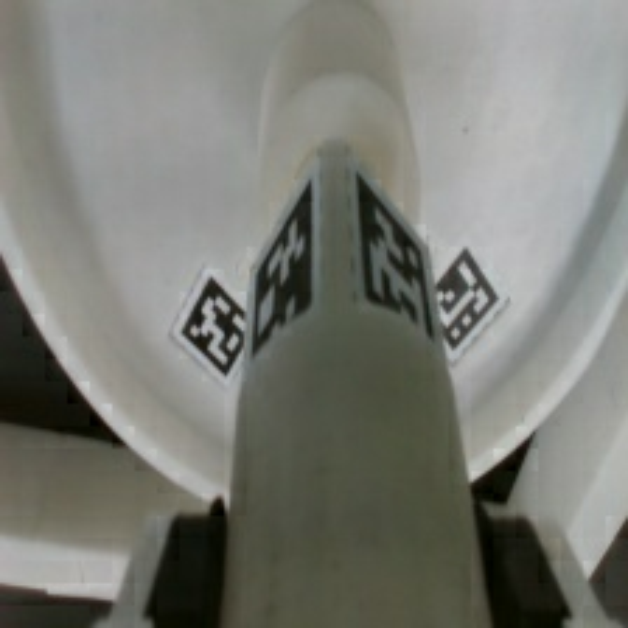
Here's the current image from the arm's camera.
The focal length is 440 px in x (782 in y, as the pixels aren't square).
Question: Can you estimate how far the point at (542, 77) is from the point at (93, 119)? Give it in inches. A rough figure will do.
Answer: About 5 in

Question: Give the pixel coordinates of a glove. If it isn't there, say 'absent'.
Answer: absent

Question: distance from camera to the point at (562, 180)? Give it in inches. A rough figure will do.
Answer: About 6 in

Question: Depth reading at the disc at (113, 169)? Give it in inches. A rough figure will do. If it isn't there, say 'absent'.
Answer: About 5 in

